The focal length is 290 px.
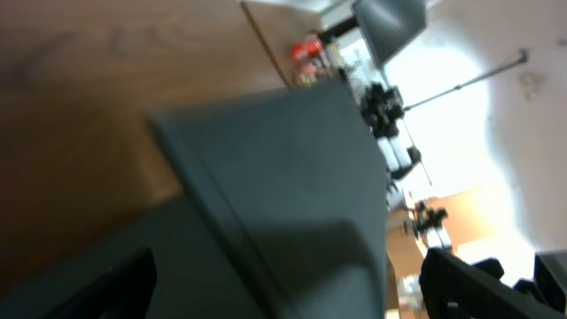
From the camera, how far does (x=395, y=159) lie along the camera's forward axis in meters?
1.570

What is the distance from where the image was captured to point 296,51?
116.3 centimetres

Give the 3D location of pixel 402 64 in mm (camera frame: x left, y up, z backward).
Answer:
(-1459, 1201, -3587)

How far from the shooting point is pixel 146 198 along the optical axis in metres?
0.328

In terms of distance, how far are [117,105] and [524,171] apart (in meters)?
4.398

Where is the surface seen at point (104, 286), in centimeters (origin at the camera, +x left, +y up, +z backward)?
(4.6, -3.2, -7.3)

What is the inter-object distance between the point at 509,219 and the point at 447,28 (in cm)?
247.3

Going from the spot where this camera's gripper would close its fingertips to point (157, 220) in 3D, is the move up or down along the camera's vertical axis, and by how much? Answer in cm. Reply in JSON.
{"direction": "down", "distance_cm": 3.4}

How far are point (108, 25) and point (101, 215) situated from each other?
25.5 cm

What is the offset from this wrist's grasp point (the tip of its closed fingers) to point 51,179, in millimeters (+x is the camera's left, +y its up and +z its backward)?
(207, 17, -157)

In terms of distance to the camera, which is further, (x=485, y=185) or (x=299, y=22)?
(x=485, y=185)

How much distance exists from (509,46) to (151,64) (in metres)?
4.113

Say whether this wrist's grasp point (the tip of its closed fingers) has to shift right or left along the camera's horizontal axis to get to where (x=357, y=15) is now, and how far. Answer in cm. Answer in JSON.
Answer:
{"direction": "right", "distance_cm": 33.1}

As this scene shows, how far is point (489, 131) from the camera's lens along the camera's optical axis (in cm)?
349.9

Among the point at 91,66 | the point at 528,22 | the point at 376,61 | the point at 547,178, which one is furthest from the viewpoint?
the point at 547,178

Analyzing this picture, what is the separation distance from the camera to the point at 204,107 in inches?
19.37

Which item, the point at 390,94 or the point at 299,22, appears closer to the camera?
the point at 299,22

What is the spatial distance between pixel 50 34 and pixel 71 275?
9.71 inches

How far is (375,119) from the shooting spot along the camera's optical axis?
1.519m

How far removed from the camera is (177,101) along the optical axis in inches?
17.25

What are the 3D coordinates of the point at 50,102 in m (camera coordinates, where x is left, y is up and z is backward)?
(0.228, 0.056, -0.274)

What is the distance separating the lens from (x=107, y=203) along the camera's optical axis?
11.31 inches

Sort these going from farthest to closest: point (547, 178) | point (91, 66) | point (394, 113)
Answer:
1. point (547, 178)
2. point (394, 113)
3. point (91, 66)

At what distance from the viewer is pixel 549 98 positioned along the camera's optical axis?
3.248 meters

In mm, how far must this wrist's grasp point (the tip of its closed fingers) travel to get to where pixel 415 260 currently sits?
2724

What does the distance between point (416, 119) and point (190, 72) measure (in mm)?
3706

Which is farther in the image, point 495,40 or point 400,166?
point 495,40
